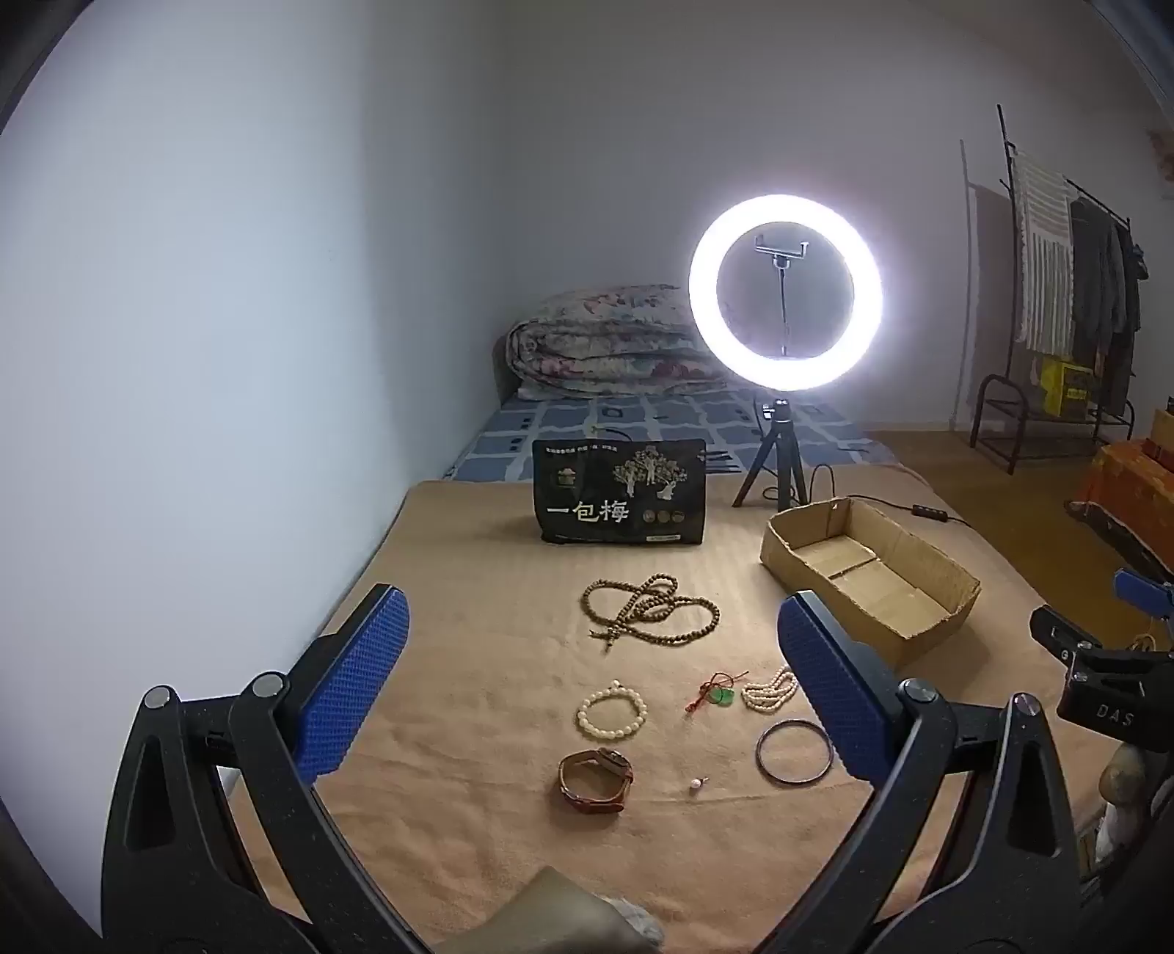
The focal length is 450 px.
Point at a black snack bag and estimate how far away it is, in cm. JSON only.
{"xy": [596, 488], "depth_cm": 61.8}
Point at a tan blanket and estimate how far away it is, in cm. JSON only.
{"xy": [442, 800], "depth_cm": 28.2}
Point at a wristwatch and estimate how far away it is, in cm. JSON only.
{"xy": [605, 759], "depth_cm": 31.2}
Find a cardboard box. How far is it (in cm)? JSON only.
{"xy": [890, 588], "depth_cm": 46.8}
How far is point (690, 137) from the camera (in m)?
1.394
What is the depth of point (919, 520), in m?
0.603
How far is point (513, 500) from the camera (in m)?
0.765
